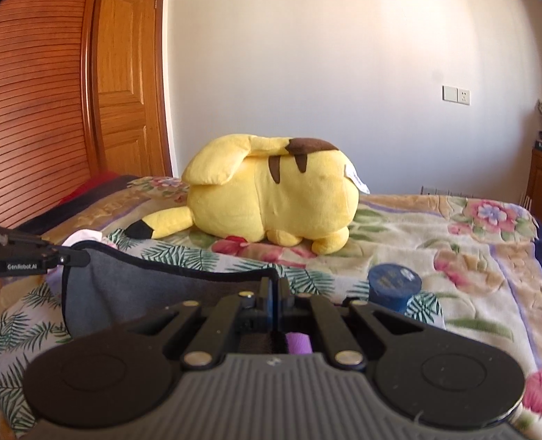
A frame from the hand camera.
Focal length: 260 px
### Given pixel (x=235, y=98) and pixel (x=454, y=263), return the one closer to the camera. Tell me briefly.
Pixel (x=454, y=263), by the look of it.

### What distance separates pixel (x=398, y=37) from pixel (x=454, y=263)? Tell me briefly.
It's about 127.3 cm.

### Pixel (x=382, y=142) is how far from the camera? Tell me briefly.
Roughly 128.9 cm from the viewpoint.

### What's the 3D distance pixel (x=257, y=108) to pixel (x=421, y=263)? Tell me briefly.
About 136.1 cm.

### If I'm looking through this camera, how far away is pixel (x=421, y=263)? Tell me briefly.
Looks like 43.1 cm.

